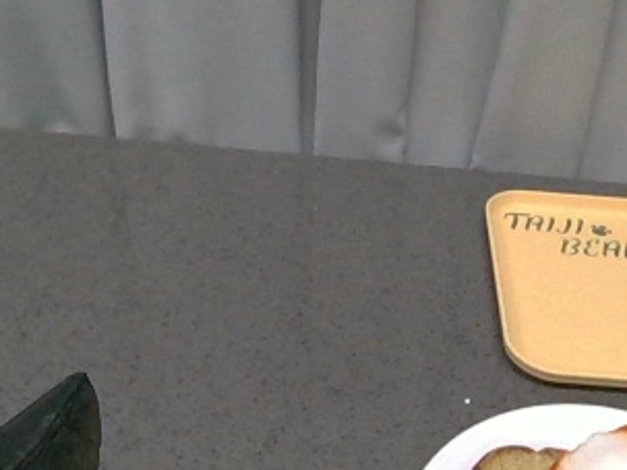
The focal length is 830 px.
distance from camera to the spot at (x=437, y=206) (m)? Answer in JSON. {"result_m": 0.695}
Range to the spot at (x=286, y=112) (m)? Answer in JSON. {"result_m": 0.745}
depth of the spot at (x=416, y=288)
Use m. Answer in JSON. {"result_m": 0.591}
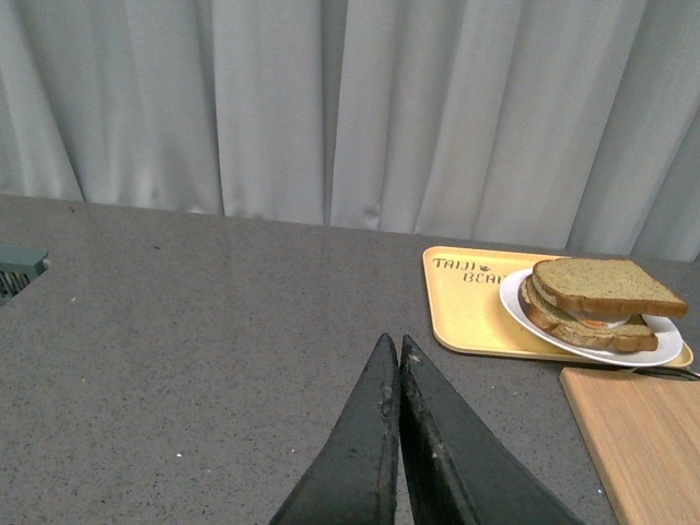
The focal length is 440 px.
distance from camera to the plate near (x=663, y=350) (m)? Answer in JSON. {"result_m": 0.482}
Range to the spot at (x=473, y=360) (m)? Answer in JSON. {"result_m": 0.497}
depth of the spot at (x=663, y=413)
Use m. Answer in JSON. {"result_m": 0.436}
